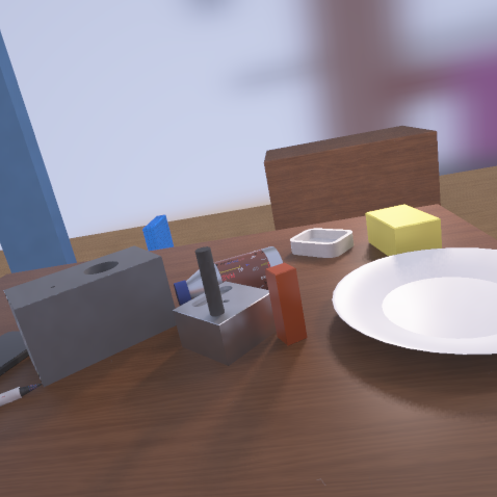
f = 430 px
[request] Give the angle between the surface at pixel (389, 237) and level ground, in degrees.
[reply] around 90 degrees
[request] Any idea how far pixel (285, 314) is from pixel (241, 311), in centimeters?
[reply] around 3.8cm
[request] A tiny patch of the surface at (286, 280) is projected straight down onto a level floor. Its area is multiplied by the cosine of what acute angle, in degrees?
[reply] around 90 degrees
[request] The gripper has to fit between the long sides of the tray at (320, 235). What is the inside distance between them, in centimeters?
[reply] around 5.0cm
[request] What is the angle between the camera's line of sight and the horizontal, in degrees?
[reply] around 17 degrees
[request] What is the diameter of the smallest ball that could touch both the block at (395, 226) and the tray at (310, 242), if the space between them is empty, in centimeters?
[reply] around 2.0cm
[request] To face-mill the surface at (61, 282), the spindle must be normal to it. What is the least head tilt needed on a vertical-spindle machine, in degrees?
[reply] around 0 degrees
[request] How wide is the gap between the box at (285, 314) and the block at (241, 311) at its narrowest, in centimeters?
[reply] around 0.9cm
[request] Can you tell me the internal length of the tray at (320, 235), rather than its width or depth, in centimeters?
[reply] around 6.6cm
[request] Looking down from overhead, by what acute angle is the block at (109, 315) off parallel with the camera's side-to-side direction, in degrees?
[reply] around 36 degrees
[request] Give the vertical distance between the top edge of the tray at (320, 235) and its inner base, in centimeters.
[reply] around 1.4cm
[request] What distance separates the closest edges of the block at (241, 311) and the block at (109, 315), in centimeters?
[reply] around 4.3cm
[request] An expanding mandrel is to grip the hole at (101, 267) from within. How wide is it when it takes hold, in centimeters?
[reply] around 3.6cm
